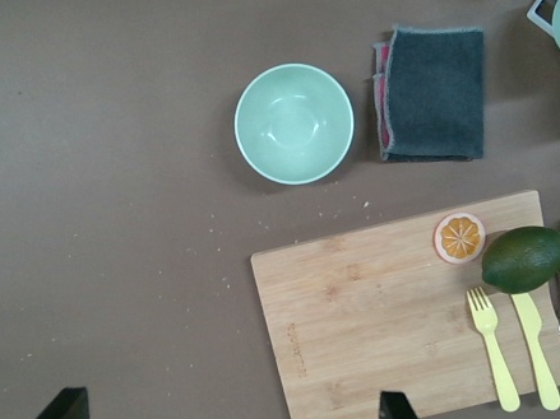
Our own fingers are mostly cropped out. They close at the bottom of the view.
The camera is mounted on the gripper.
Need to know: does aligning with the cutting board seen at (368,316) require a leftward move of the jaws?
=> no
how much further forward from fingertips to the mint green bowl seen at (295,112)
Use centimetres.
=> 38.5
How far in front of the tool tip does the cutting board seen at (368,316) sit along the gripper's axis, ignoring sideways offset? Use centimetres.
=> 39.1
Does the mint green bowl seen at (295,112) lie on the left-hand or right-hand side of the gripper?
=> right
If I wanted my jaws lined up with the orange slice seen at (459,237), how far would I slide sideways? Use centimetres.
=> right by 22.3
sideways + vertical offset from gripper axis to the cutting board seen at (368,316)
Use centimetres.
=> right by 12.5, down by 9.2
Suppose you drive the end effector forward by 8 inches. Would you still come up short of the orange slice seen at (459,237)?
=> yes
